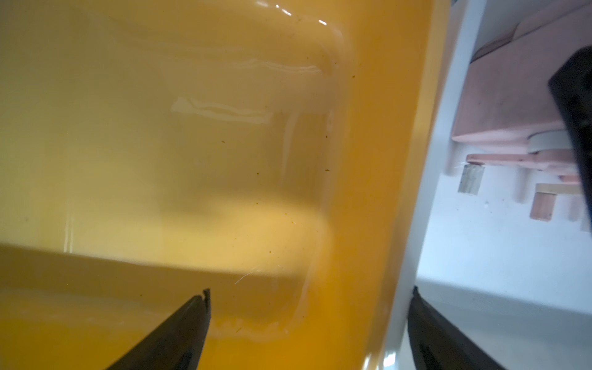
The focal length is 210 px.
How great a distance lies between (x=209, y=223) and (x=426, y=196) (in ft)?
0.424

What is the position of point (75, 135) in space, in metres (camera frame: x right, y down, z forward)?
(-0.140, -0.031, 0.127)

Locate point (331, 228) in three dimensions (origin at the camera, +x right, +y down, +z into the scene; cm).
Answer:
(2.0, 2.6, 14.4)

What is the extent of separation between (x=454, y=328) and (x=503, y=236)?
14.6cm

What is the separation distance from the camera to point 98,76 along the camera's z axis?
12.6cm

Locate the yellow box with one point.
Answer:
[367, 160]

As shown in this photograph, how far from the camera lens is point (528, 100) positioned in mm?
105

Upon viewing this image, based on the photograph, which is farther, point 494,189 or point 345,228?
point 494,189

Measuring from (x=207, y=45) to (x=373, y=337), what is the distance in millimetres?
176

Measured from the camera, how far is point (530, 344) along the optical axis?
0.605 ft

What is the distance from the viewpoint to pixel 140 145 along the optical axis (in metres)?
0.133

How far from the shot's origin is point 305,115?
144 millimetres

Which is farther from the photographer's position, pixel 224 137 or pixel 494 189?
pixel 494 189

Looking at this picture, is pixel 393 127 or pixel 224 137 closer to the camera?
pixel 393 127

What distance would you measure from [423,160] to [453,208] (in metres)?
0.107

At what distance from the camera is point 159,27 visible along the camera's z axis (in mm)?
128

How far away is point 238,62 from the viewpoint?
0.135 m

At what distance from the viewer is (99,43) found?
0.125 meters
